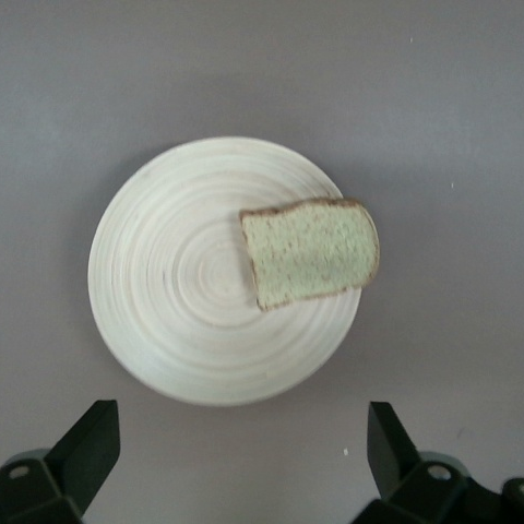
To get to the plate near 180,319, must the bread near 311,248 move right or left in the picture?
left
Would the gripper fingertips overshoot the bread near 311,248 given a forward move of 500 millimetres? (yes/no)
Yes
